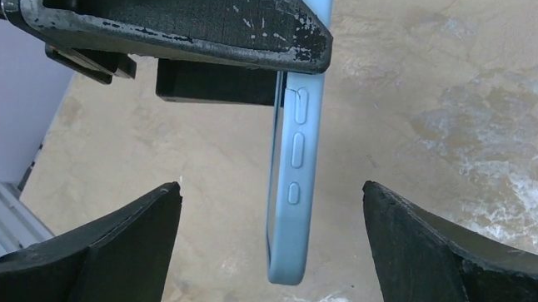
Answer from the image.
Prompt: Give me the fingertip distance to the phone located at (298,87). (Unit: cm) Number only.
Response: 6

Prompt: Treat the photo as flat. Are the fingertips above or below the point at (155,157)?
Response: below

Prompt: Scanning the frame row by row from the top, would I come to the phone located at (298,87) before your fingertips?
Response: yes

